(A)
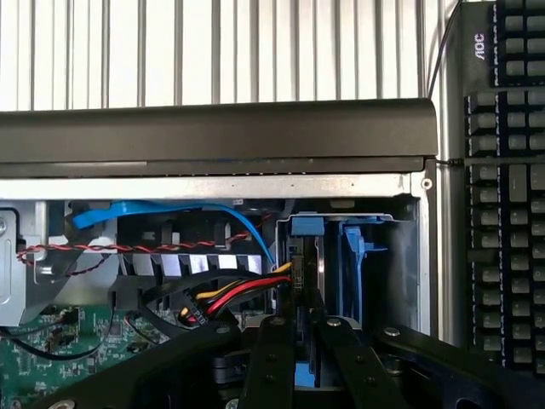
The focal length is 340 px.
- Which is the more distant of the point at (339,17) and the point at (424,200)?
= point at (339,17)
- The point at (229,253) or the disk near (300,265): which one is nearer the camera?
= disk near (300,265)
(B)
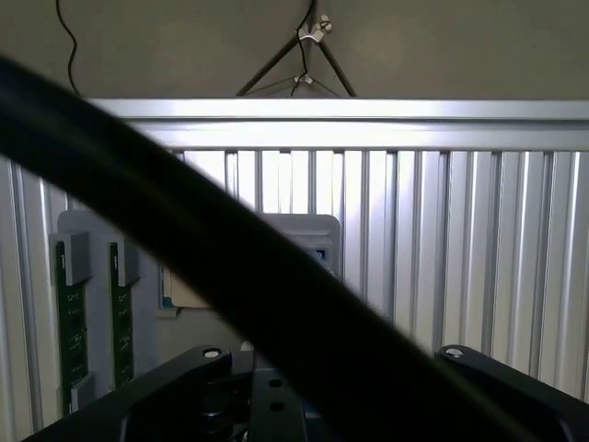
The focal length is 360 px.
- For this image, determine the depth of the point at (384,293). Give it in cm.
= 28.1
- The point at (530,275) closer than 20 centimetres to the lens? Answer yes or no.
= no
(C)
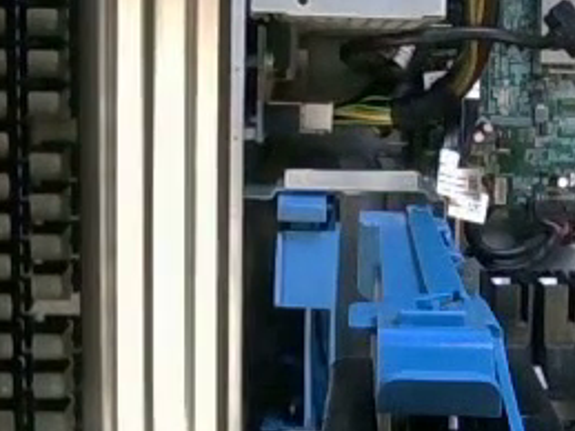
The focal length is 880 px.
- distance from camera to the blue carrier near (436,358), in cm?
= 12.3
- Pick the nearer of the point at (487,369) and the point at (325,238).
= point at (487,369)
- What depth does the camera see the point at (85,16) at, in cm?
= 43.8
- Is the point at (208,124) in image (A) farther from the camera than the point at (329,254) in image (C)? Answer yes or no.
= no
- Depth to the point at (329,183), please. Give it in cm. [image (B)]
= 27.2
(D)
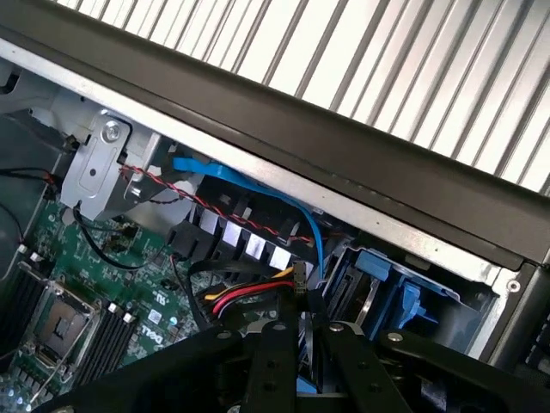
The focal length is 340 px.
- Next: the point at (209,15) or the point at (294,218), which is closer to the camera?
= point at (294,218)
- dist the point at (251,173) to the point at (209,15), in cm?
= 30.0
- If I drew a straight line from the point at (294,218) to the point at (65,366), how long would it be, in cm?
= 32.7
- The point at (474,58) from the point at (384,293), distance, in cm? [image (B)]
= 109.7
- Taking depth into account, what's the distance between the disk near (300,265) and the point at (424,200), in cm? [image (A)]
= 6.7
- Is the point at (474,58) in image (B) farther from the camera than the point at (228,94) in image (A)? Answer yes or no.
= yes
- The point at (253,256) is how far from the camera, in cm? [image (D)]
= 25.1
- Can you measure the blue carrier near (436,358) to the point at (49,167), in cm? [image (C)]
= 32.7
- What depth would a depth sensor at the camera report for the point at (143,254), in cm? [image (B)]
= 26.1
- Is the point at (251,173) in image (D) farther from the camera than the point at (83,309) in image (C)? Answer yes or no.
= no
